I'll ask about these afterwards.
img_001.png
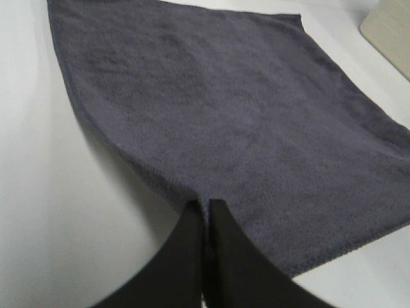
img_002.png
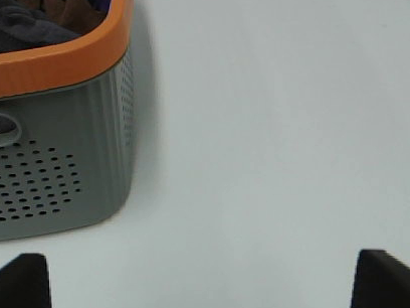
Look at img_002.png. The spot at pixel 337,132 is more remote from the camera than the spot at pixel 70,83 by 224mm.
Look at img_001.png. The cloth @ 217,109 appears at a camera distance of 278mm.
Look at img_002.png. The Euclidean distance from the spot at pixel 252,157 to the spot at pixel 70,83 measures 239mm.
